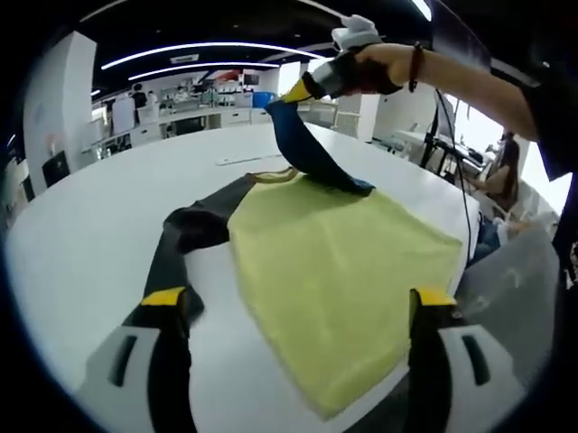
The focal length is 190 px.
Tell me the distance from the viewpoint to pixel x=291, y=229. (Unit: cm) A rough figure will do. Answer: Around 29cm
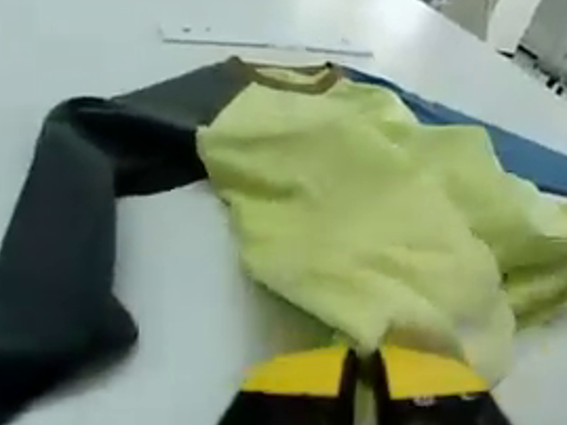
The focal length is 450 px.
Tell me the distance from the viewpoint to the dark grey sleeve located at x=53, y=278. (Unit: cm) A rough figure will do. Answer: Around 20cm
